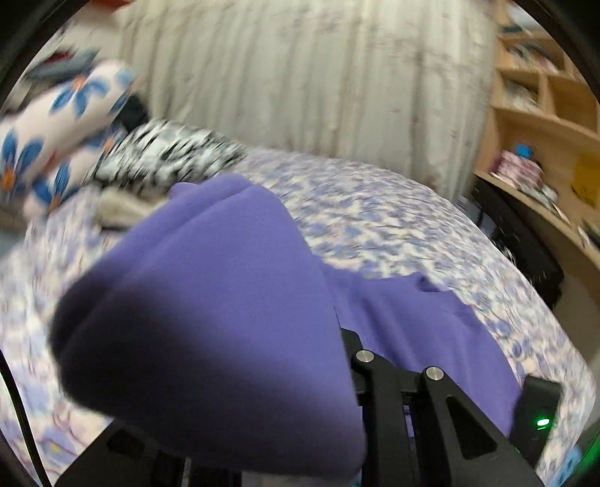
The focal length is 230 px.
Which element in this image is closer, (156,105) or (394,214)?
(394,214)

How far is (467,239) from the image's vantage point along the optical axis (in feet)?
2.038

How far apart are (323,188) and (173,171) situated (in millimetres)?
450

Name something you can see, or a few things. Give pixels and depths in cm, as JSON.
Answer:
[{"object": "floral bedsheet", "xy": [375, 221], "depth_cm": 56.2}]

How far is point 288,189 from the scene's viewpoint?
0.621 metres

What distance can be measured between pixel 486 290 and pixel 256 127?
1314 millimetres

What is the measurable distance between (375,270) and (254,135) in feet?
3.785

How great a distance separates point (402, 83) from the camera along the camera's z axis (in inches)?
37.67

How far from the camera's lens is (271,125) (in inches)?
46.01

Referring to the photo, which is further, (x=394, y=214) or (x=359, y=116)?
(x=359, y=116)

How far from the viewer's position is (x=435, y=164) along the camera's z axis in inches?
43.52

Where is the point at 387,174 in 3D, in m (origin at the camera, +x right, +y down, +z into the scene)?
(0.459, -0.411, 1.084)

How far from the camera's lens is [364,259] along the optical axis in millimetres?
416

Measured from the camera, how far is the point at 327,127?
1172mm

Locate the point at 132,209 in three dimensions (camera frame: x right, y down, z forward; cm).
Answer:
(-31.3, -8.4, 34.7)

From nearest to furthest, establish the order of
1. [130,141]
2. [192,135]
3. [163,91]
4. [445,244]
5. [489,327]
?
[489,327]
[130,141]
[192,135]
[445,244]
[163,91]

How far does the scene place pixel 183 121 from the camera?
106.3cm

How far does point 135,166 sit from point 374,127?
1.249 m
